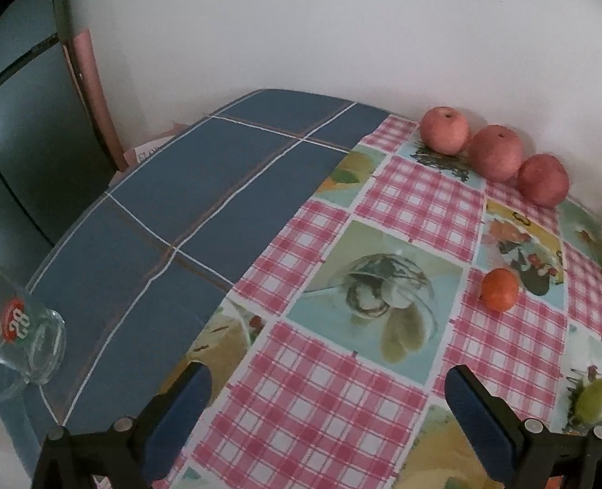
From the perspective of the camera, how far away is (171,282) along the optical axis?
23.1 centimetres

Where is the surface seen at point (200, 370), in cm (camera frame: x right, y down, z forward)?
(-3.7, 4.4, 9.0)

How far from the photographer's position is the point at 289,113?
42.4cm

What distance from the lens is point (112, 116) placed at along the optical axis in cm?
96.3

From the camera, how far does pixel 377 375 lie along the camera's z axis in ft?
0.56

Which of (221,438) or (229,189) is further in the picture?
(229,189)

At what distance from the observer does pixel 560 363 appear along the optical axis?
0.15 meters

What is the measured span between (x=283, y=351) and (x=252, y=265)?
0.266ft

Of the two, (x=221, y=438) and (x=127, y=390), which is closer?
(x=221, y=438)

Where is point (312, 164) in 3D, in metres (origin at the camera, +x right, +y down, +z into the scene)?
(0.013, -0.095, 0.325)

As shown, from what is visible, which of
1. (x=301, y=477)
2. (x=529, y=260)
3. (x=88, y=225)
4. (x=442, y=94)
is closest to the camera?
(x=301, y=477)

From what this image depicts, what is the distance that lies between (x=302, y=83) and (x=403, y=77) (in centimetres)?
19.3

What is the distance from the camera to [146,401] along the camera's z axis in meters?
0.17

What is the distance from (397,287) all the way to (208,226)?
187 mm

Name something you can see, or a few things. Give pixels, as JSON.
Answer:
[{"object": "glass mug", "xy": [10, 336]}]

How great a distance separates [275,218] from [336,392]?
16.8 cm

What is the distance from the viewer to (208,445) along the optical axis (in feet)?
0.48

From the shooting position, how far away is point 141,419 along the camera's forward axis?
6.1cm
